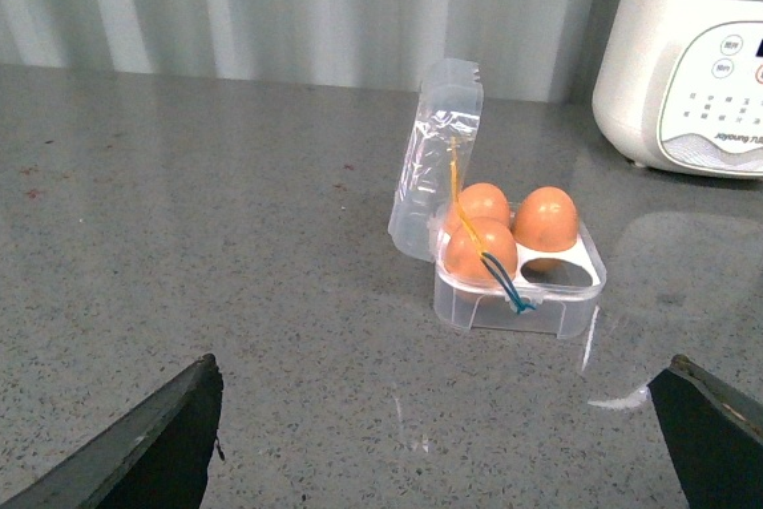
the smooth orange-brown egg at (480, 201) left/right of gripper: right
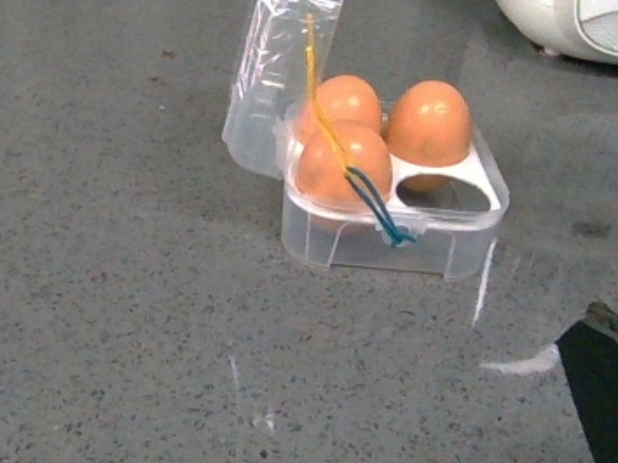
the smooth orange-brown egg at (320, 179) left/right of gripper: right
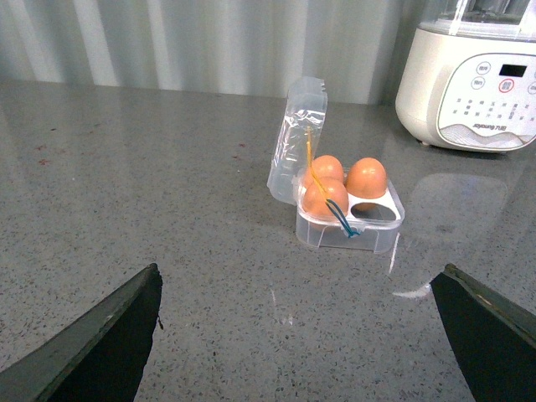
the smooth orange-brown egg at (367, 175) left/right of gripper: right
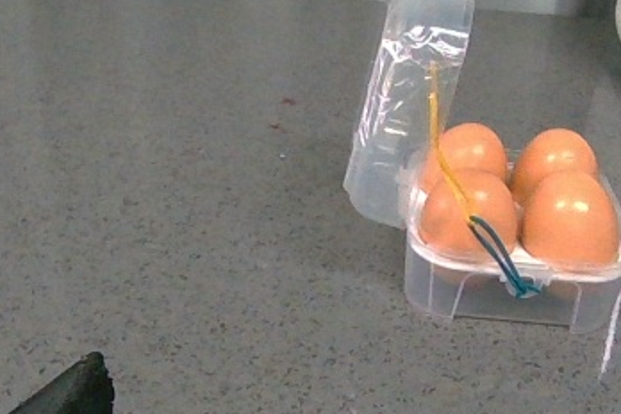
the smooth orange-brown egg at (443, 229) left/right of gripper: right
